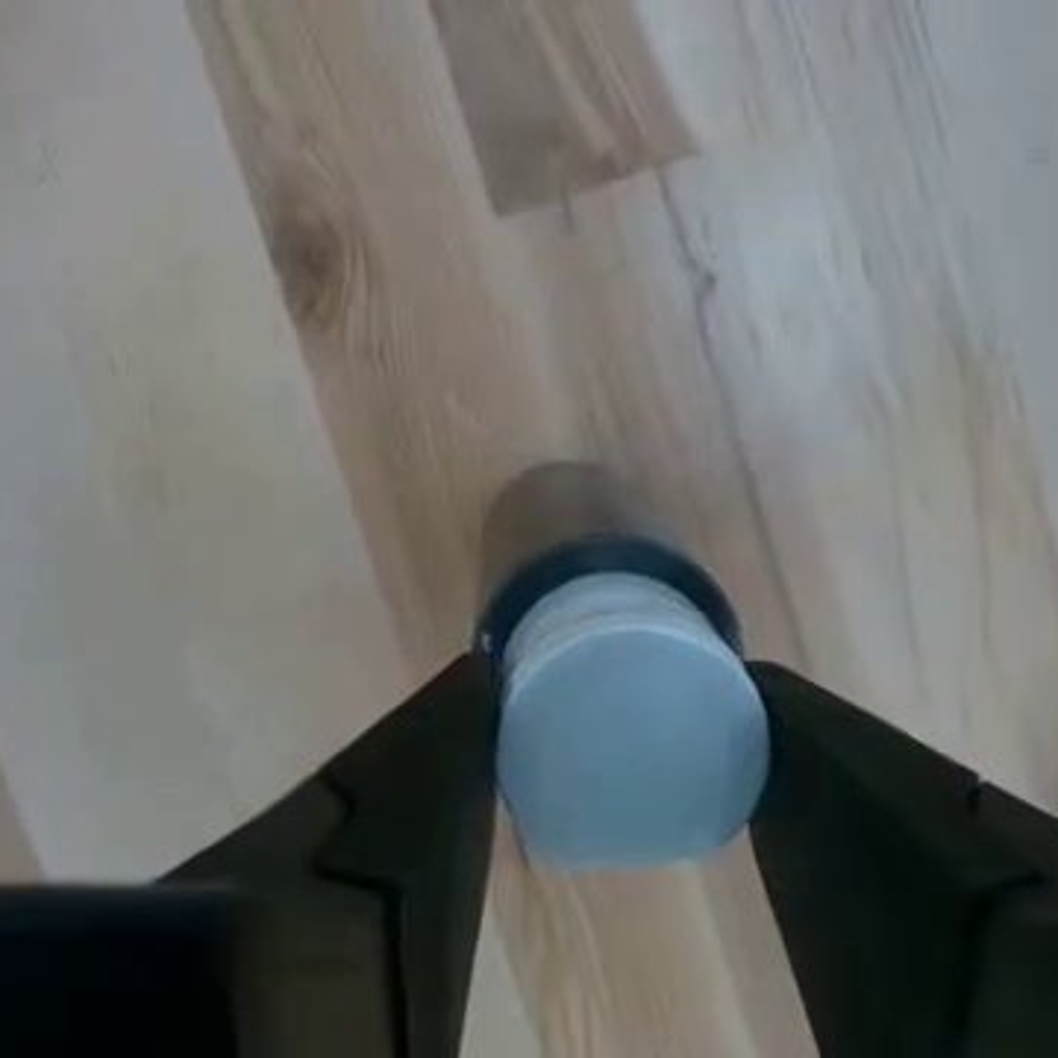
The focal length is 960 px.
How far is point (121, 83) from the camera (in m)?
0.180
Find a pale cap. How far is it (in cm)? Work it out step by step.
Pixel: (621, 730)
Opposite edges: (504, 721), (765, 721)
Span in the image = 765 − 504 = 261 px
Actual span ≈ 2.5 cm
Distance from the camera = focal length × actual span ÷ span in the image = 960 × 2.5 ÷ 261 = 9.2 cm
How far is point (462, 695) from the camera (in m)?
0.093
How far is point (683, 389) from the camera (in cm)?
18.6
